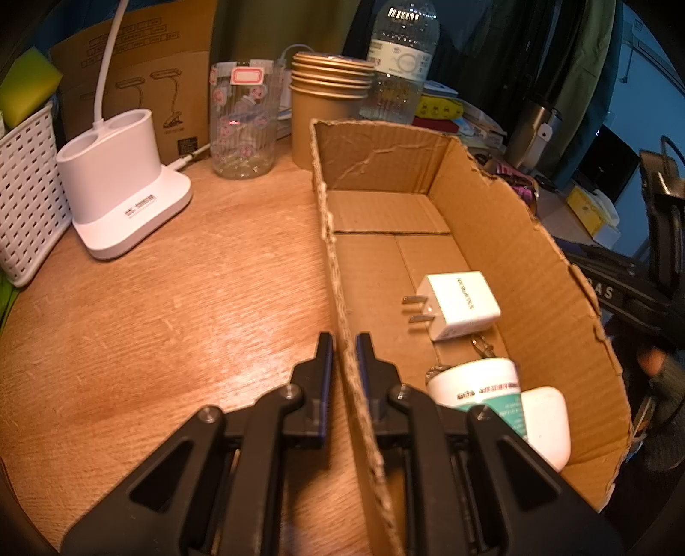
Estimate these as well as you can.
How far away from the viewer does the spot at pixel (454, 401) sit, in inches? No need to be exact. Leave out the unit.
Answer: 3
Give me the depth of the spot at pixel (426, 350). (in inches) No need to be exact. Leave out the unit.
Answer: 5
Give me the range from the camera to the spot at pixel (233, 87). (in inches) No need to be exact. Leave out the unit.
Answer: 6
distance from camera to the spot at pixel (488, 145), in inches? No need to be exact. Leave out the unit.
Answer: 17
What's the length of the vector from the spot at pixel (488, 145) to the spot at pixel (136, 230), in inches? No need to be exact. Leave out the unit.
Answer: 24
